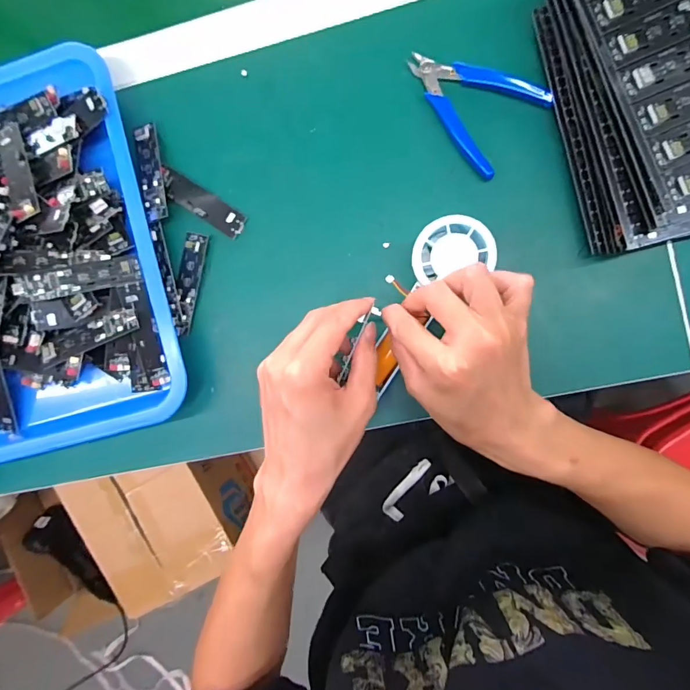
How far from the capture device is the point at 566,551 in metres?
0.36

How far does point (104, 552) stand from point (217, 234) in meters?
0.56

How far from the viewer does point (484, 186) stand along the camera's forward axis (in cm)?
34.7

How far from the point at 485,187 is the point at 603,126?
3.42 inches

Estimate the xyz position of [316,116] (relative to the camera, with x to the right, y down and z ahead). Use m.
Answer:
(-0.026, -0.203, 0.369)

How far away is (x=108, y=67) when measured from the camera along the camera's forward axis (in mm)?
358

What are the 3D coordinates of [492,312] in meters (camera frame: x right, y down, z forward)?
(0.091, -0.020, 0.257)

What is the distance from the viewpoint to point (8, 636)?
42.01 inches

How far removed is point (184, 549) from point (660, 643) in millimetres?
560

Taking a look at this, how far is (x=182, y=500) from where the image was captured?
60.0cm

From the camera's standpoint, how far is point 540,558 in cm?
36.6

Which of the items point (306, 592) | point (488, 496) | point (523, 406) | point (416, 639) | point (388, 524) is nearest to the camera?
point (523, 406)

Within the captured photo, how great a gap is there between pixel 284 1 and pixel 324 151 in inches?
5.46

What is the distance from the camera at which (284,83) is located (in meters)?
0.37

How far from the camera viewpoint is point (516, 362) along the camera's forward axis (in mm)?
269

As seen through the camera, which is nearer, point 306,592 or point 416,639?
point 416,639

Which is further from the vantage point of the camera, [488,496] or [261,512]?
[488,496]

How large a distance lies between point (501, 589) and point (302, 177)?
0.38 m

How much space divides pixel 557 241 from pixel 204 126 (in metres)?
0.32

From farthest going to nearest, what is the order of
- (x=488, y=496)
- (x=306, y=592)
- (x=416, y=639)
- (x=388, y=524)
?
(x=306, y=592) → (x=388, y=524) → (x=488, y=496) → (x=416, y=639)

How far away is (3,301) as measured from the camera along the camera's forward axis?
33.7 cm

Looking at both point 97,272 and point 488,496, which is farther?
point 488,496

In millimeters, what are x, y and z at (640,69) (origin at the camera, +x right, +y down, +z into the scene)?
(194, -180, 272)
